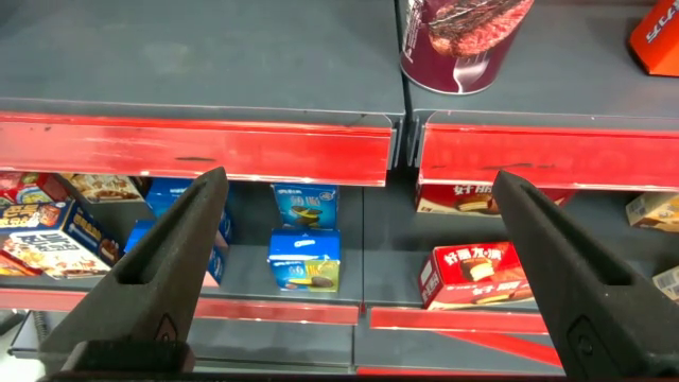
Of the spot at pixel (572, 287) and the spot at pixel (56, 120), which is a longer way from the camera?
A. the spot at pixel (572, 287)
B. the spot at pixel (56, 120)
B.
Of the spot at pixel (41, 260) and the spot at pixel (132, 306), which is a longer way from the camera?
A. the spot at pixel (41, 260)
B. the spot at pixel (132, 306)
A.
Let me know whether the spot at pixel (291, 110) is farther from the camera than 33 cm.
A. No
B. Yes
A.
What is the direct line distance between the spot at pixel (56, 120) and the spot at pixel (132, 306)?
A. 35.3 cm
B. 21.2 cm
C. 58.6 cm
B.
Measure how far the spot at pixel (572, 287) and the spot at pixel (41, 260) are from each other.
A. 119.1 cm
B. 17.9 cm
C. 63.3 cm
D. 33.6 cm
C.
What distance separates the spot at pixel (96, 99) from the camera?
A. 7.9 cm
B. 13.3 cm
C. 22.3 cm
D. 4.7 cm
C.
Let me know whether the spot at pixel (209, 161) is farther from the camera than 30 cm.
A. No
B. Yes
A.
